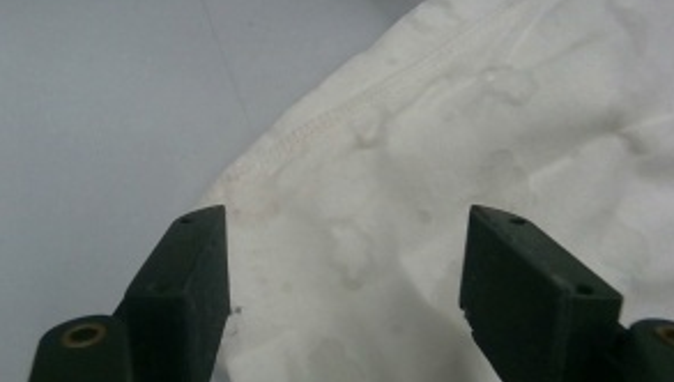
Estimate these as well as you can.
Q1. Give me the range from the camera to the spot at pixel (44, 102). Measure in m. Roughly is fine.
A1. 0.19

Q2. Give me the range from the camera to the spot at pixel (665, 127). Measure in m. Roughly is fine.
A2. 0.16

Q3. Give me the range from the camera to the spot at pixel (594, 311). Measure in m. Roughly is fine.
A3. 0.07

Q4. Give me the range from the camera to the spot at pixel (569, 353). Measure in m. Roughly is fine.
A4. 0.07

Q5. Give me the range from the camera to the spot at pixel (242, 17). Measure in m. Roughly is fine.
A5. 0.22

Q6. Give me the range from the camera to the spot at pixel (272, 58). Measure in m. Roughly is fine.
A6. 0.20

